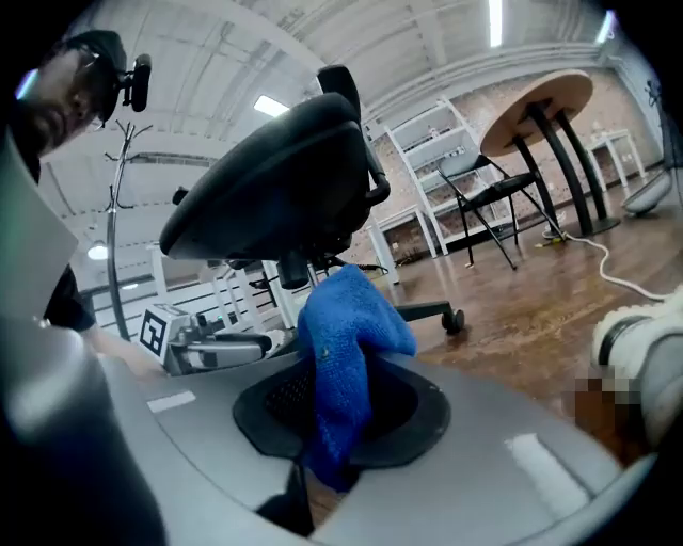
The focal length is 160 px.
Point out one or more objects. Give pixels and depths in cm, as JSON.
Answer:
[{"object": "blue cloth", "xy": [345, 347], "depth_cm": 8.3}]

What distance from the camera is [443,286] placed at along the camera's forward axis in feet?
2.662

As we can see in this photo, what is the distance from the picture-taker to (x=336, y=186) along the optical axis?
26.9 centimetres

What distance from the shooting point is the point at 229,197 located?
7.55 inches

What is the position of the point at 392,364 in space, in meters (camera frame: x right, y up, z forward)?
(0.026, -0.051, 0.076)

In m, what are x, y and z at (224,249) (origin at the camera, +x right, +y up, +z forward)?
(-0.257, 0.042, 0.299)

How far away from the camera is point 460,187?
201.8 cm

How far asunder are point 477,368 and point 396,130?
272.1 centimetres

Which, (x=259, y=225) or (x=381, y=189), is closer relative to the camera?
(x=259, y=225)

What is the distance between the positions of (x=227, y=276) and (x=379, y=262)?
2099 mm

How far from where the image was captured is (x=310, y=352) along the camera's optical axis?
0.090 metres

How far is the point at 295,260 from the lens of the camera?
1.206 ft

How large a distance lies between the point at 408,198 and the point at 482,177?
1245 mm

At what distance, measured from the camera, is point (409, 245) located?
2.649 metres

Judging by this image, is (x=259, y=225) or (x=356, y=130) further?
(x=259, y=225)

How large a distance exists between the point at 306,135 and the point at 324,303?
0.198 m

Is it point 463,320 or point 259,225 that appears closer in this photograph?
point 259,225

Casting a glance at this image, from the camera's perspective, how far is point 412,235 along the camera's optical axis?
8.482 ft
